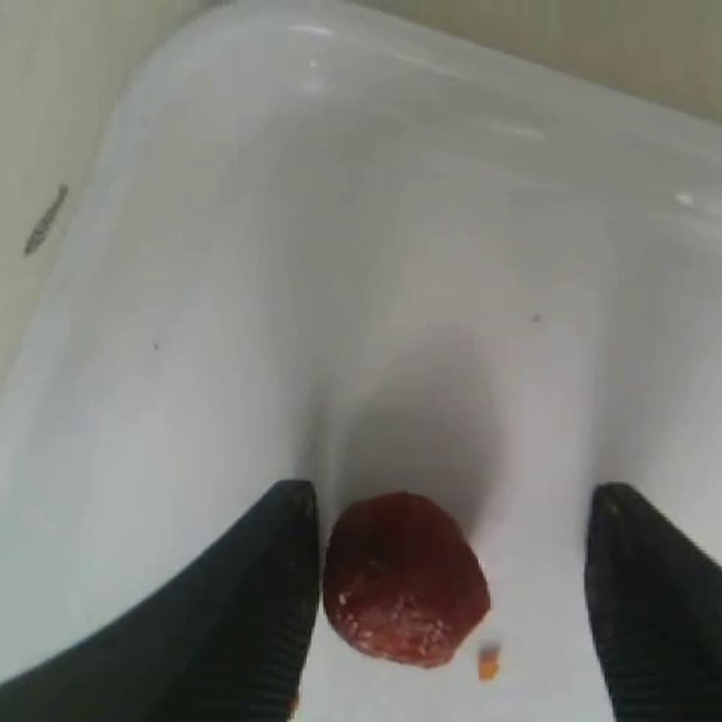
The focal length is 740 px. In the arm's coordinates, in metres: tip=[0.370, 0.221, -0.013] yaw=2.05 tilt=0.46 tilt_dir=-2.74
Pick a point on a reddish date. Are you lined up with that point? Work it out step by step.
Reddish date: pixel (405, 585)
Spot straight below the gripper: (448, 528)
Error right in the image ≈ -0.006 m
Error up in the image ≈ -0.007 m
Image right, in the arm's axes = (cos(yaw), sin(yaw)) = (cos(2.05), sin(2.05)) = (-0.461, 0.887)
Image up, in the arm's axes = (-sin(yaw), cos(yaw)) = (-0.887, -0.461)
Move = error right * image right + error up * image up = -0.006 * (-0.461, 0.887) + (-0.007) * (-0.887, -0.461) = (0.009, -0.002) m
Target = tip + move = (0.370, 0.221) + (0.009, -0.002) = (0.379, 0.219) m
Length of the move = sqrt(0.009^2 + (-0.002)^2) = 0.009 m
Lined up (within 0.02 m)? 0.009 < 0.02, so yes
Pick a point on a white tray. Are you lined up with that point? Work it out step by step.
White tray: pixel (379, 254)
Spot straight below the gripper: (448, 528)
Error right in the image ≈ -0.012 m
Error up in the image ≈ 0.047 m
Image right, in the arm's axes = (cos(yaw), sin(yaw)) = (cos(2.05), sin(2.05)) = (-0.461, 0.887)
Image up, in the arm's axes = (-sin(yaw), cos(yaw)) = (-0.887, -0.461)
Move = error right * image right + error up * image up = -0.012 * (-0.461, 0.887) + 0.047 * (-0.887, -0.461) = (-0.036, -0.032) m
Target = tip + move = (0.370, 0.221) + (-0.036, -0.032) = (0.334, 0.189) m
Length of the move = sqrt((-0.036)^2 + (-0.032)^2) = 0.048 m
Lined up (within 0.02 m)? 0.048 >= 0.02, so no
